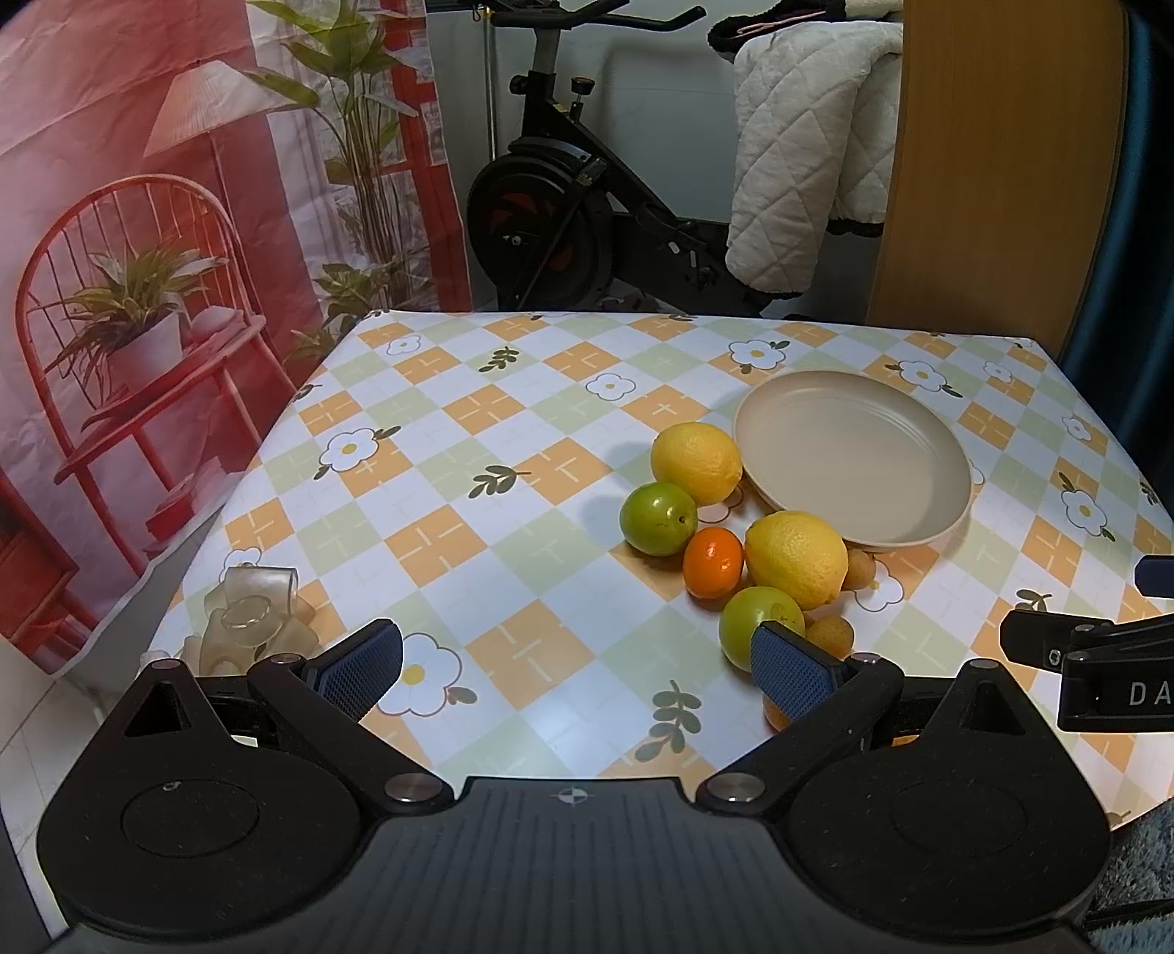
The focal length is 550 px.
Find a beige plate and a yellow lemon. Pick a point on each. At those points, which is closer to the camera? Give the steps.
Beige plate: at (833, 445), depth ≈ 39.9 cm
Yellow lemon: at (698, 459), depth ≈ 34.0 cm
Comparison: 34.0 < 39.9
Closer: yellow lemon
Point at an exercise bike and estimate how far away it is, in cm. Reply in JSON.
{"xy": [552, 240], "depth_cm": 125.8}
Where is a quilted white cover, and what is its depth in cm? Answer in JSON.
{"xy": [817, 94], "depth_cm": 59.8}
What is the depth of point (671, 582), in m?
0.334
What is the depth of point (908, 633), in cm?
28.7
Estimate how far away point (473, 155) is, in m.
1.368
